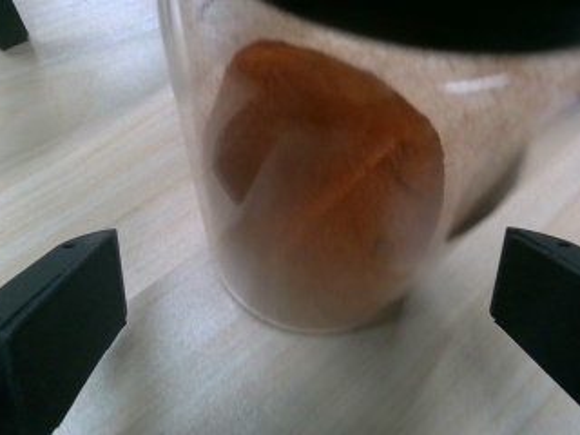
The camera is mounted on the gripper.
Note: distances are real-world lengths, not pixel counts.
spatial distance the spot at x=519, y=361 to the spot at x=435, y=383:
0.03 m
Distance (the spot at x=421, y=350, the spot at x=53, y=127):
0.15 m
range to the spot at x=513, y=350:
0.13 m
the spot at x=53, y=127/the spot at x=421, y=350 farther from lens:
The spot at x=53, y=127
